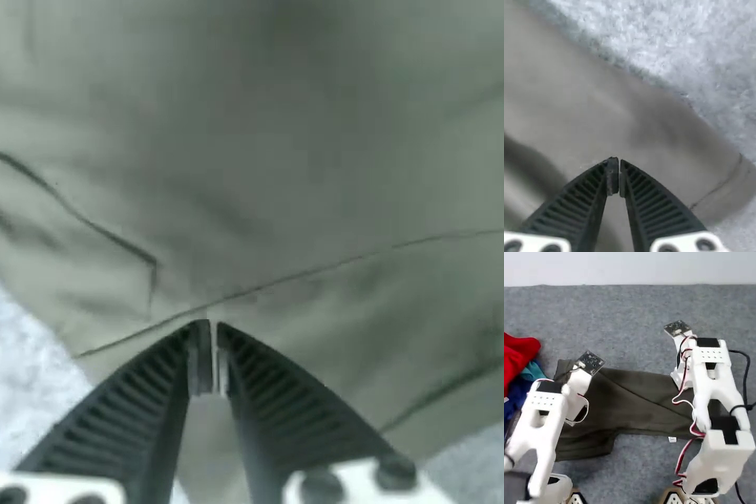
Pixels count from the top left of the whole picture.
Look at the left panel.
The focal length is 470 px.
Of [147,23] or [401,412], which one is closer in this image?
[147,23]

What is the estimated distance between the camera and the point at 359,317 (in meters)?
0.154

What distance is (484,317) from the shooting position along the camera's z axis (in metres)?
0.152

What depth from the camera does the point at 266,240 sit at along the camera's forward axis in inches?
5.88

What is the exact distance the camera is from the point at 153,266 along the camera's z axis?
15.3 cm

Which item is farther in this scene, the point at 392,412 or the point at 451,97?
the point at 392,412

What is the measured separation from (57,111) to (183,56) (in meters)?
0.042

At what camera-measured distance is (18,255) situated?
0.494 feet

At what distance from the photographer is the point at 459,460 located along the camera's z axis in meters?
0.166

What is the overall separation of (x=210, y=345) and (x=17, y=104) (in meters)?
0.093

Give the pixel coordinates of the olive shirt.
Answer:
(251, 158)

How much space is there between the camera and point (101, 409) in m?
0.093

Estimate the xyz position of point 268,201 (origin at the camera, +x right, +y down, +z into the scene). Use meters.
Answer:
(0.005, -0.016, 0.146)

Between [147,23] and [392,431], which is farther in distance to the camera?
[392,431]

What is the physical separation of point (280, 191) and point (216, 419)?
0.269 ft

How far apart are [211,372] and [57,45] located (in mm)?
104

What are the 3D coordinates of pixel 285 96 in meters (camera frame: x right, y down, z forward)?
(0.010, -0.046, 0.139)

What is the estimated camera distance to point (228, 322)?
0.157 metres
